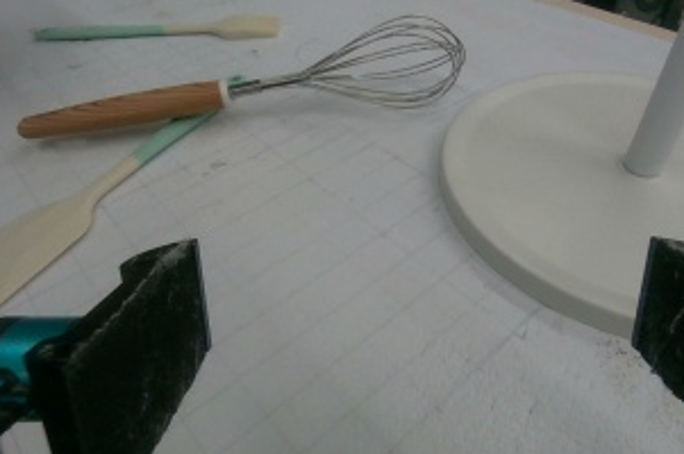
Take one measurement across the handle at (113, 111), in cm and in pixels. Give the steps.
True size ≈ 12.3 cm
Edges: (18, 128), (227, 93)
Size in the image = √((227 - 18)² + (128 - 93)²) = 212 px
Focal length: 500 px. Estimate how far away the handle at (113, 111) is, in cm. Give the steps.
Depth = focal length × true size / size in the image = 500 × 12.3 / 212 = 29.0 cm
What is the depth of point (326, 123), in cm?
31.3
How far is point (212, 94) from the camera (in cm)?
29.5
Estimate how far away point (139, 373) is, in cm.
7.1
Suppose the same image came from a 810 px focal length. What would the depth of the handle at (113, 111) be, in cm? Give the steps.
Depth = focal length × true size / size in the image = 810 × 12.3 / 212 = 47.0 cm
